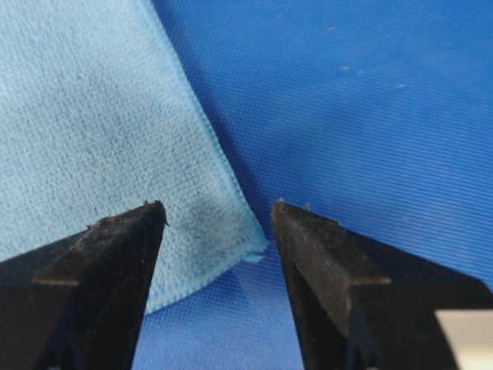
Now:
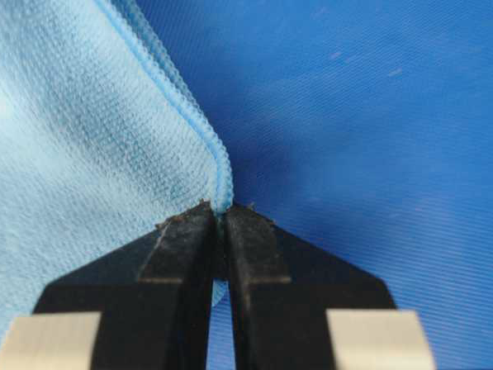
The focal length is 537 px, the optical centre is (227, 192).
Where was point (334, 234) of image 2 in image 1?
hidden
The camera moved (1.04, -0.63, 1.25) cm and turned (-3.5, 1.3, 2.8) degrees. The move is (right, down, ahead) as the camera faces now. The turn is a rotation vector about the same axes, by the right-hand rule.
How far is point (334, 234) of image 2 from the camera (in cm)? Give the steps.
Match in image 1: hidden, so can't triangulate
Depth ≈ 17.7 cm
